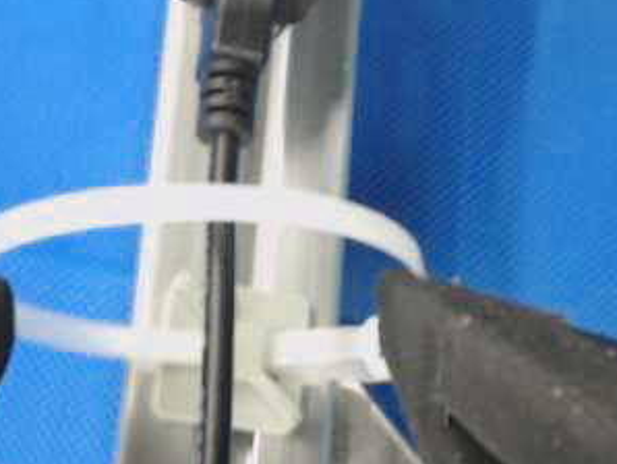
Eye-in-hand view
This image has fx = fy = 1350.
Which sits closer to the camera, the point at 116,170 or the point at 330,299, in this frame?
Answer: point at 330,299
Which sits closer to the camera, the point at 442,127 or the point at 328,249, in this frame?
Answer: point at 328,249
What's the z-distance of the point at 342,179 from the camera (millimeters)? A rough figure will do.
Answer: 212
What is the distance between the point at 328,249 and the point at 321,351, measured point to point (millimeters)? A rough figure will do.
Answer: 18
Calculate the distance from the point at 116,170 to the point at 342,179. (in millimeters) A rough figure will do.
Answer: 42
